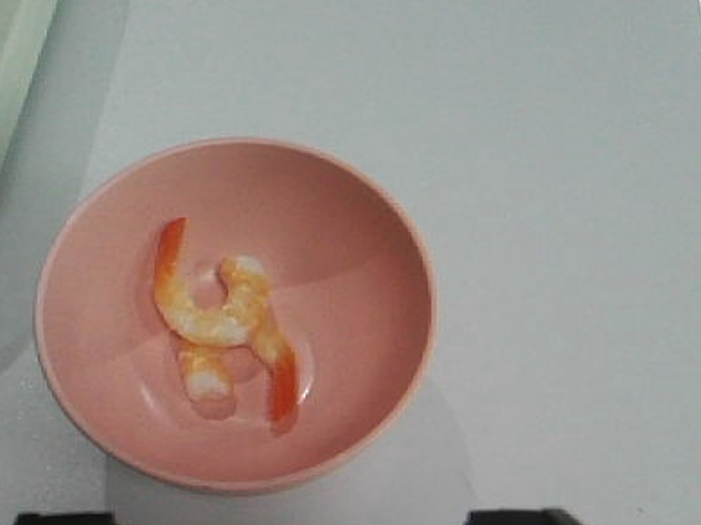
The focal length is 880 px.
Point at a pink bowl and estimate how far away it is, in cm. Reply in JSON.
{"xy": [338, 245], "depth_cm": 33.6}
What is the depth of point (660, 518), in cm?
32.2
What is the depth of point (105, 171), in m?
0.396
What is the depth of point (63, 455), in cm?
33.6
